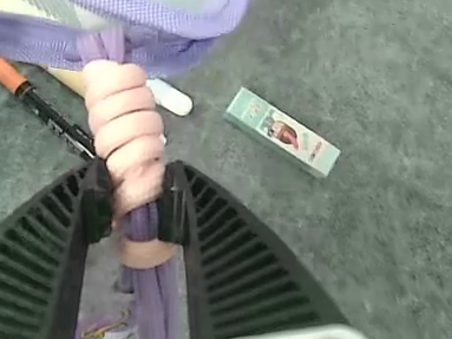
Would you mind estimating how wide the small green rectangular box is?
Answer: 1.8cm
From the image, estimate how long the small green rectangular box really is.
Answer: 5.9cm
Hey, which is nearer the camera, the purple strap or the small green rectangular box?
Answer: The purple strap
